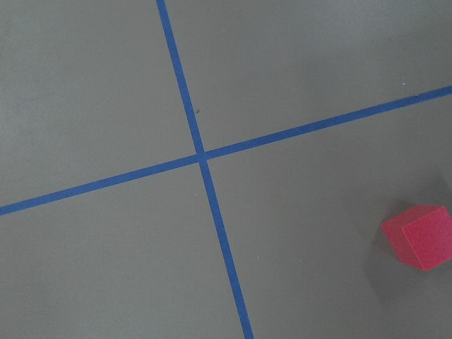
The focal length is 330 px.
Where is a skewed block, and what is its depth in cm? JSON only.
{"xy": [418, 233], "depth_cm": 33.2}
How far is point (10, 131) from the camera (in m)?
0.399
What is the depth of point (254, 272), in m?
0.378
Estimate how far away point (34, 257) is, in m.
0.386
